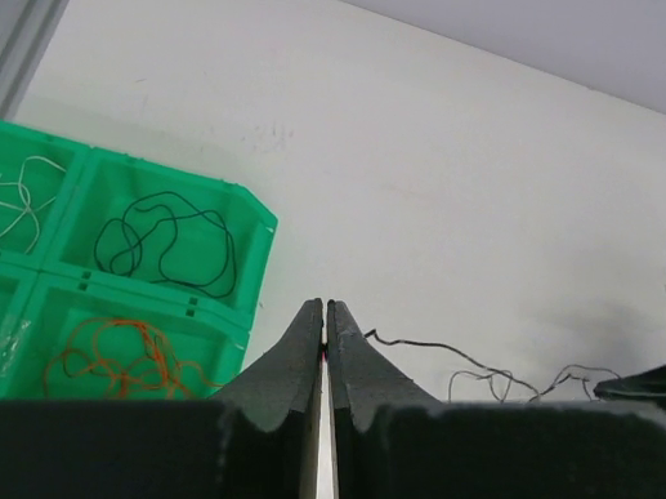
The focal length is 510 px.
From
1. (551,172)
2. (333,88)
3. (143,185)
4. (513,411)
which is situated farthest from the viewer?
(551,172)

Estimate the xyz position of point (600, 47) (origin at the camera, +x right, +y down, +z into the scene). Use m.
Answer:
(0.363, -0.274, 0.683)

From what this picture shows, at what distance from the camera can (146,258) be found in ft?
1.635

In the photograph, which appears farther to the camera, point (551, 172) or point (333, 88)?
point (551, 172)

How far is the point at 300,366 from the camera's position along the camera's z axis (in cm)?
9.3

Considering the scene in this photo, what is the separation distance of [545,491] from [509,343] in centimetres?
58.2

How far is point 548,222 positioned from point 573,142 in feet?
0.465

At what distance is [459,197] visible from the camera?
2.036 feet

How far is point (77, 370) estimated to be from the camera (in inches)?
17.75

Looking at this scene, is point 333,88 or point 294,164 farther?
point 333,88

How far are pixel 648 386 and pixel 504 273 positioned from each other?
19.1cm

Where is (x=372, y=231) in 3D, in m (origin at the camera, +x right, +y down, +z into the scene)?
(0.045, -0.020, 0.576)

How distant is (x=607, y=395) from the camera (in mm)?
470

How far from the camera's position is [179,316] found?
416 millimetres

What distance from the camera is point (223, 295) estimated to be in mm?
498

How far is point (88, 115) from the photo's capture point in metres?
0.537

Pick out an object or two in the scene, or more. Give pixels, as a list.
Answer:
- strand (469, 361)

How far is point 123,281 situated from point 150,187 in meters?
0.107
